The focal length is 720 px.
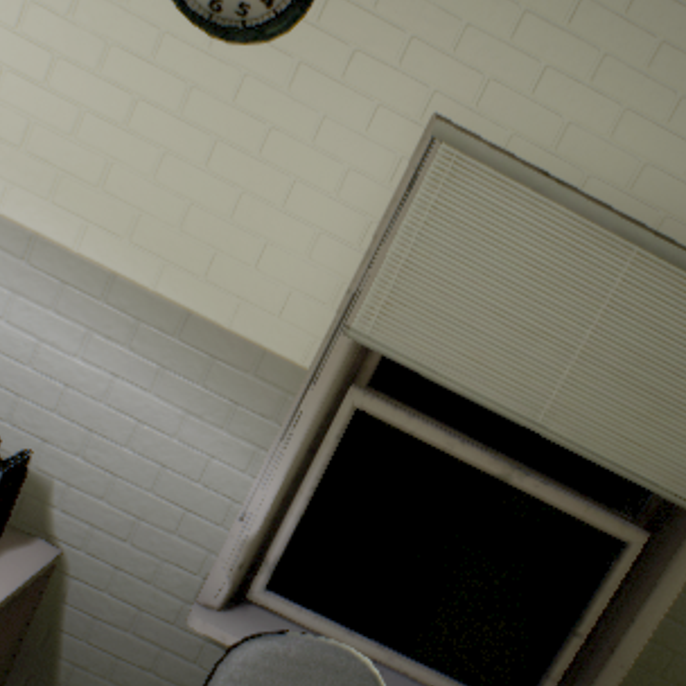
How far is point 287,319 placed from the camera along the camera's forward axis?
2.24 metres

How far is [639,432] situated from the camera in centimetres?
206

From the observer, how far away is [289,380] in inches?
89.1

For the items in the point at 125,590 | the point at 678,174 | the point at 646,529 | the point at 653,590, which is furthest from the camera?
the point at 125,590

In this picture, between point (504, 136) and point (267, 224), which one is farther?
point (267, 224)

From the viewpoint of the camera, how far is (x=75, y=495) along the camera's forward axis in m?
2.44

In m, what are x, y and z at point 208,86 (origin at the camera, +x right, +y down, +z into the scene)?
(-0.37, -0.72, 2.17)

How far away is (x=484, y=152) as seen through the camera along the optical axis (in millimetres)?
1998

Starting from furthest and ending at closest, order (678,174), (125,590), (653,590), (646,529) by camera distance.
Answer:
(125,590)
(646,529)
(653,590)
(678,174)

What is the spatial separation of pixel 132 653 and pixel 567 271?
1.91 meters

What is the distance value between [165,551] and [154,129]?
4.32ft

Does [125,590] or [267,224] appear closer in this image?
[267,224]

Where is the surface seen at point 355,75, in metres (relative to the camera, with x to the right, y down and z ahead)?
(0.05, -0.75, 2.09)

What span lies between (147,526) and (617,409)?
60.6 inches

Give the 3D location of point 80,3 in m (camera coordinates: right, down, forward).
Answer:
(-0.72, -0.95, 2.19)

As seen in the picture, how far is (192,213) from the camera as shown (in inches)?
87.8

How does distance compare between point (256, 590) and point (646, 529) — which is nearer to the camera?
point (646, 529)

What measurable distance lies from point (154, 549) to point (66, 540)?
29cm

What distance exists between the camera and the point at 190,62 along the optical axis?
7.10 feet

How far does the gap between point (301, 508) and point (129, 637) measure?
2.37 feet

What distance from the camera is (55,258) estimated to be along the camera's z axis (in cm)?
232

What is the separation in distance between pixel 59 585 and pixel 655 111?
94.0 inches

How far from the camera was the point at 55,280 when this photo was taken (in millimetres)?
2332
